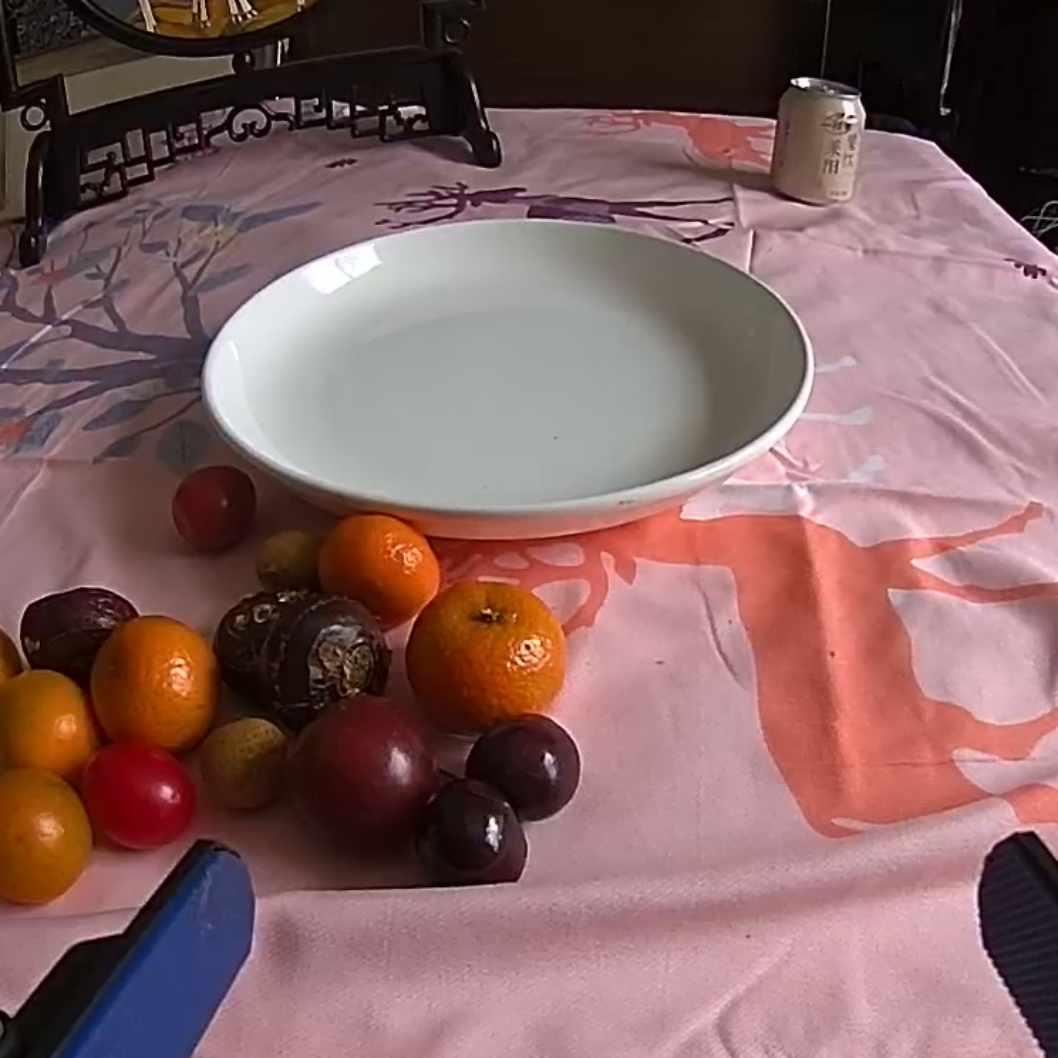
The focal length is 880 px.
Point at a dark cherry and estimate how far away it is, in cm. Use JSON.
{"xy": [532, 761], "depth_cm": 21.5}
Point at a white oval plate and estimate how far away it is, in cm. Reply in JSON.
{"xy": [501, 376], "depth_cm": 37.5}
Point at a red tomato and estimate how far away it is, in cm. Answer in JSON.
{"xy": [137, 794], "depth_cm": 20.0}
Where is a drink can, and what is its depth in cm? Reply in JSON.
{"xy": [816, 125], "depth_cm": 55.2}
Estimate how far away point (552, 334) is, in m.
0.40
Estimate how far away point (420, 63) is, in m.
0.61
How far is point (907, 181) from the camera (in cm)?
65.2
